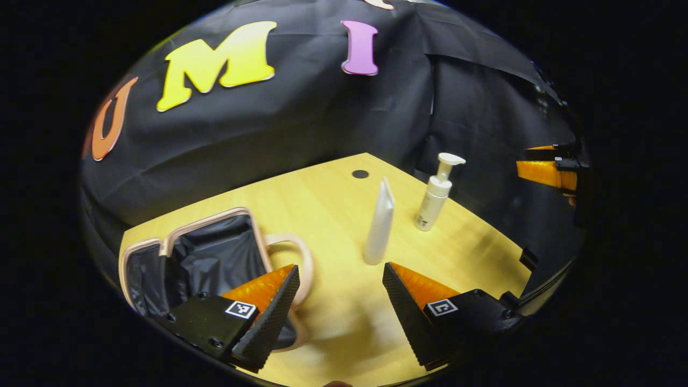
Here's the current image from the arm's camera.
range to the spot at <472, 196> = 73.9 centimetres
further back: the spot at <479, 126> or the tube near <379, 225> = The spot at <479, 126>
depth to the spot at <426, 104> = 62.6 centimetres
